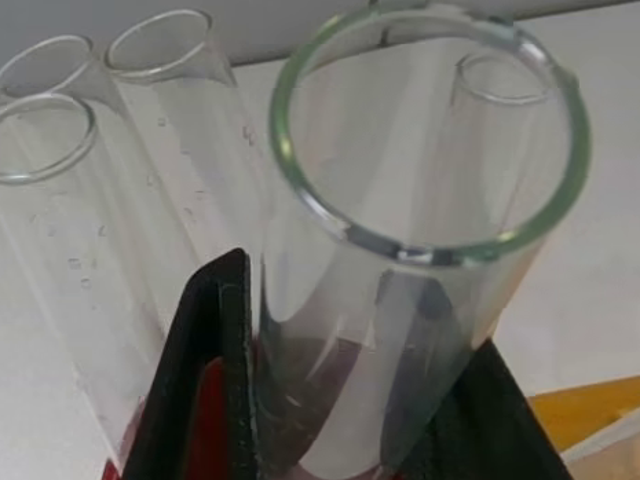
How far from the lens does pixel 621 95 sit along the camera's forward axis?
1.145ft

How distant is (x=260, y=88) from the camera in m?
0.349

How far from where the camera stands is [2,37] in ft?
1.044

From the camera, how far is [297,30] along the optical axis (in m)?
0.348

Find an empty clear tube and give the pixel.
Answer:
[392,238]

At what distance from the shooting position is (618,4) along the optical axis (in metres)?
0.371

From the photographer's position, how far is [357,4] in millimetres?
343

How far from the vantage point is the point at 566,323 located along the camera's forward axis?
30.1cm
